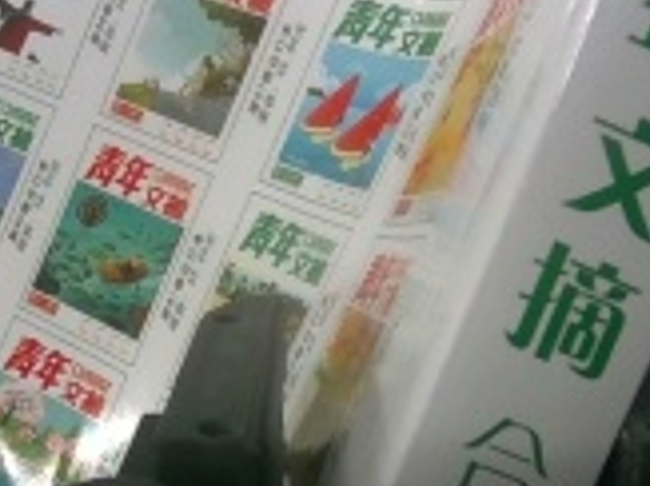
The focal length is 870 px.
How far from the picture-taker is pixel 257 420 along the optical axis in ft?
0.243

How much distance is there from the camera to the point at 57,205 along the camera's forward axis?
0.160 meters

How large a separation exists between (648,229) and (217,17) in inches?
4.09

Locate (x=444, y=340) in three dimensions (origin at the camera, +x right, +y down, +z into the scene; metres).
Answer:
(0.010, 0.008, 0.069)

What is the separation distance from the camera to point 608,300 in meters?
0.069

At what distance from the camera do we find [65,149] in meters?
0.160

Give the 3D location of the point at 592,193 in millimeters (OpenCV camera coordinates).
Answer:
(21, -4, 68)

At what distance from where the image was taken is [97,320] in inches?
6.15

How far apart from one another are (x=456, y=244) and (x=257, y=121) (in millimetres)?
82

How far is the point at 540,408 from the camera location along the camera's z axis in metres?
0.069

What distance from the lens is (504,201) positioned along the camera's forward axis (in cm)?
6.8

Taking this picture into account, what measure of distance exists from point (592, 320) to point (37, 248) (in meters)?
0.117

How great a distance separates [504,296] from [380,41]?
7.4 centimetres

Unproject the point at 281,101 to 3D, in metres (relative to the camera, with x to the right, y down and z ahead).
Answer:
(-0.007, -0.023, 0.147)

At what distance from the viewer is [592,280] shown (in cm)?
6.9

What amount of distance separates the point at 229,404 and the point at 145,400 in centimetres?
8.2

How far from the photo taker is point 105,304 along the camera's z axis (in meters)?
0.156
